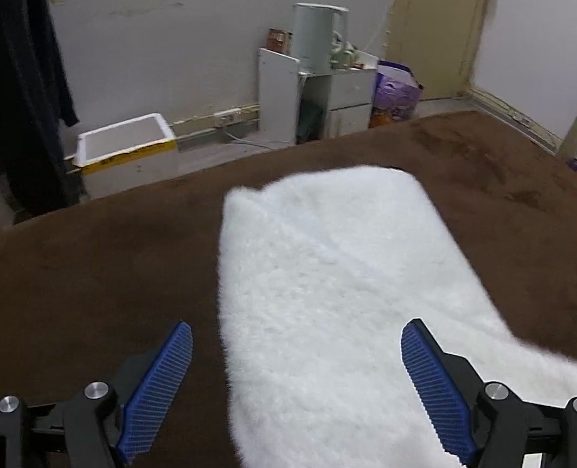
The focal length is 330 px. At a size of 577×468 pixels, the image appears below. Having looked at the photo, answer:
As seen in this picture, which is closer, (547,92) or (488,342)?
(488,342)

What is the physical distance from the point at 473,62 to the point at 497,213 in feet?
7.464

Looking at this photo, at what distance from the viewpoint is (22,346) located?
7.63 inches

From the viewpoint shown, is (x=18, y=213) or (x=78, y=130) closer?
(x=18, y=213)

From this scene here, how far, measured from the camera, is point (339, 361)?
8.37 inches

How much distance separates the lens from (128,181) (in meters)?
0.934

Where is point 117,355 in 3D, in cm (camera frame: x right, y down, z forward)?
(-13.1, 9.3, 21.7)

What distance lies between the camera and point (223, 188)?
36.9 centimetres

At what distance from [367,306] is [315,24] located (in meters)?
1.051

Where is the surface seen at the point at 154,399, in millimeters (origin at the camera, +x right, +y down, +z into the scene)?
(-37, 45, 78)

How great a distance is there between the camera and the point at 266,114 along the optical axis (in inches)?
51.39

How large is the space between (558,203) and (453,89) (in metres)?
2.030

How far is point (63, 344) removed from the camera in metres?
0.209

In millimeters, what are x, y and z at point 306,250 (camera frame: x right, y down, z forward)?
(15, 14, 272)

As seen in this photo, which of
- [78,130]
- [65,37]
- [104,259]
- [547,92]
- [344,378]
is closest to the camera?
[344,378]

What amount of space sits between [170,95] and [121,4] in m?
0.412

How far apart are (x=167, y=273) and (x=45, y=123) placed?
567 millimetres

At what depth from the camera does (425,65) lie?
173.6 cm

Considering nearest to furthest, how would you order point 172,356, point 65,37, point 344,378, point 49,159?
point 172,356, point 344,378, point 49,159, point 65,37

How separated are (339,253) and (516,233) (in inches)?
10.83

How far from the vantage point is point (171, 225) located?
1.066ft

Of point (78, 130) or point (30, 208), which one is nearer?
point (30, 208)

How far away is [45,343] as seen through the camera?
0.203 m
